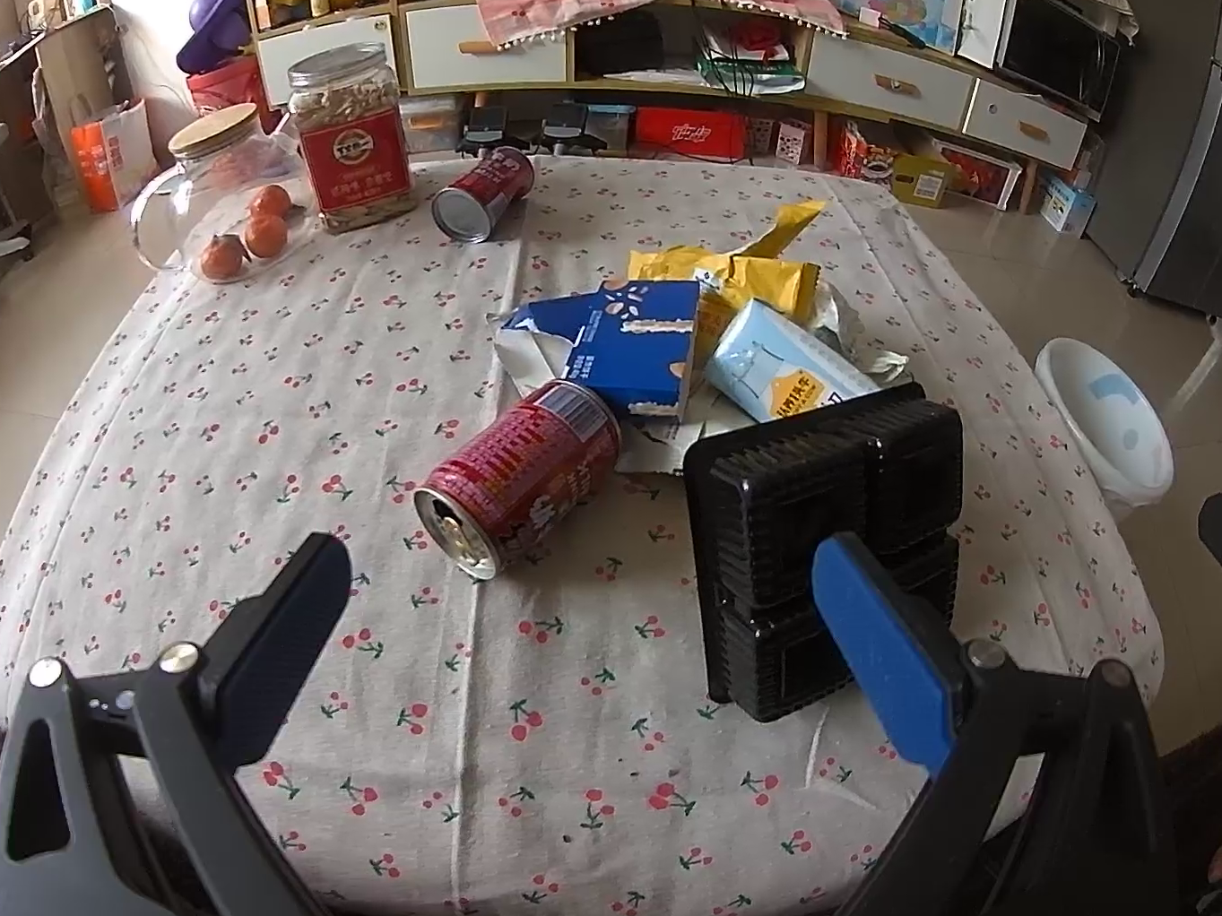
* **longest extent of the tipped red can near x=524, y=488:** 9.8 cm
* **the black plastic tray near x=819, y=520 distance to camera:** 16.1 cm
* **estimated width of the tipped red can near x=524, y=488:** 4.9 cm
* **closest to lens, the table near x=183, y=394 or the tipped red can near x=524, y=488:** the tipped red can
